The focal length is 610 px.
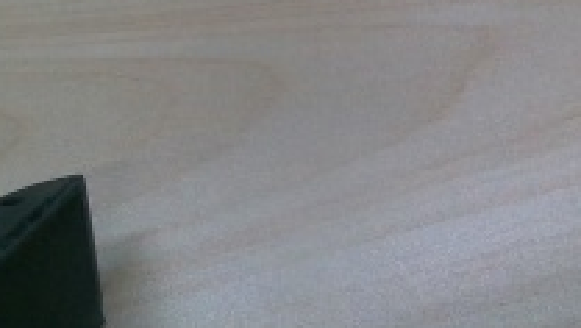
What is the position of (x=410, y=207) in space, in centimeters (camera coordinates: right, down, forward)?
(2.1, 0.8, 10.5)

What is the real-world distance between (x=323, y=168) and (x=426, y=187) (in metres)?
0.019

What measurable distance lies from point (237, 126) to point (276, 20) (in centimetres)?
2.6

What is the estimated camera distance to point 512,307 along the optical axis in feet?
0.315

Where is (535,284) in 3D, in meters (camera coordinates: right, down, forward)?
(0.041, 0.020, 0.097)

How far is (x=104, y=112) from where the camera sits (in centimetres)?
11.6

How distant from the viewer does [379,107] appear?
0.114m

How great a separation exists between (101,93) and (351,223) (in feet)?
0.179

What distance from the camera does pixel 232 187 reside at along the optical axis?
0.108m

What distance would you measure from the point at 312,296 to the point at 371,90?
0.135 feet

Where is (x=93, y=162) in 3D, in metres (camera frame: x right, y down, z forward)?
(-0.036, 0.000, 0.112)

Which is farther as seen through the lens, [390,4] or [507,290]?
[390,4]

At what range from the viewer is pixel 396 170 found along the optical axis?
0.354ft

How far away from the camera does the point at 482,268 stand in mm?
99

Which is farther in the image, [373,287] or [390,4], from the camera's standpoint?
[390,4]

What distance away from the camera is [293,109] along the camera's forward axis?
0.376 ft

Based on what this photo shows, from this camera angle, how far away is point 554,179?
10.5cm

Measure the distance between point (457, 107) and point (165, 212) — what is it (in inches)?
2.25

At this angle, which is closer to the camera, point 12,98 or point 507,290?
point 507,290

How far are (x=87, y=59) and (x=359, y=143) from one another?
0.057 metres

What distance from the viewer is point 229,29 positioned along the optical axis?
4.86 inches
